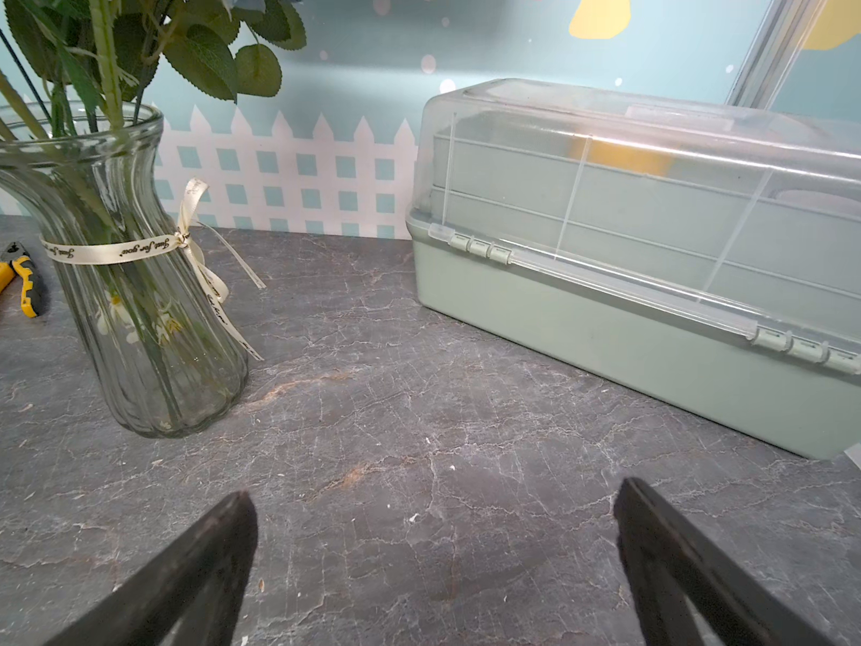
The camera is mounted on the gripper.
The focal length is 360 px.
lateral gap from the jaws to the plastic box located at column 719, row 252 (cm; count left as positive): -21
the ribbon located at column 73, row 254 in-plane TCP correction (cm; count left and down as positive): +22, -2
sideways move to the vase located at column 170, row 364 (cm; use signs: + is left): +19
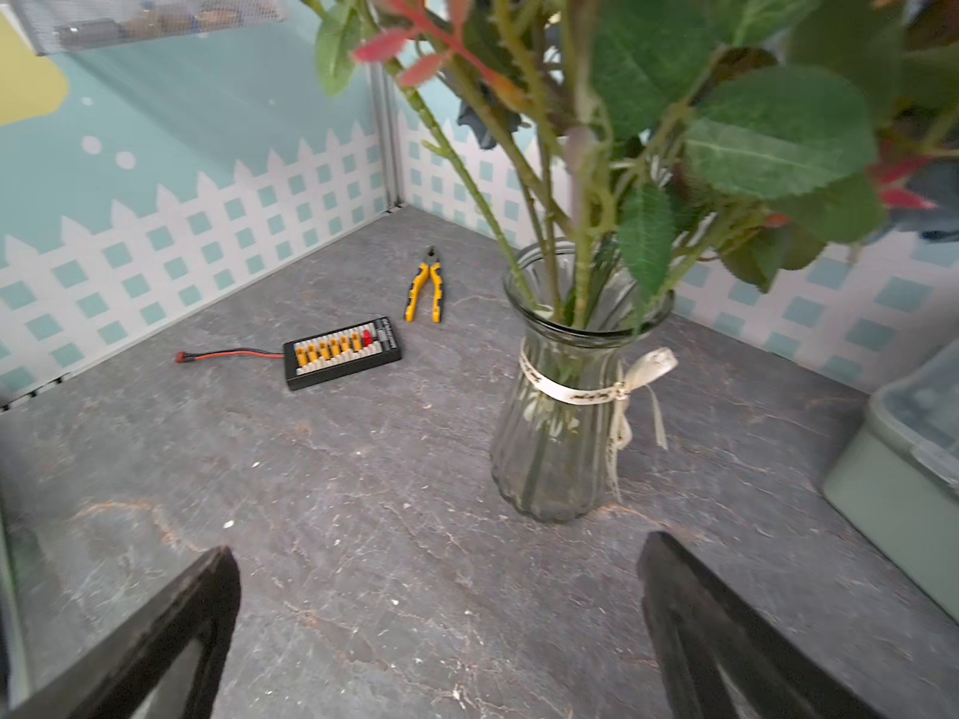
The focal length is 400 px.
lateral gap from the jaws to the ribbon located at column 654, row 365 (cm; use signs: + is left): -14
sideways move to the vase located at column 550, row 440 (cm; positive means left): -9
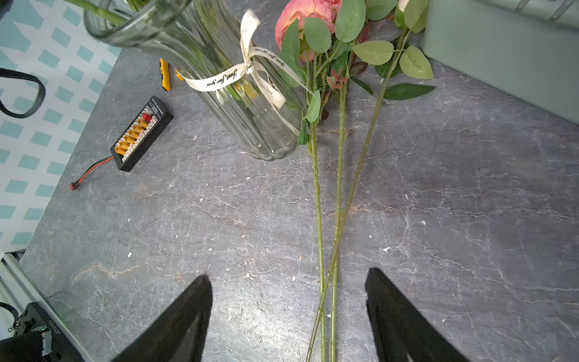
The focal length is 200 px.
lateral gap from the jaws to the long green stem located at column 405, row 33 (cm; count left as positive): -16
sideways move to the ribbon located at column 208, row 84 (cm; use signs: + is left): +7
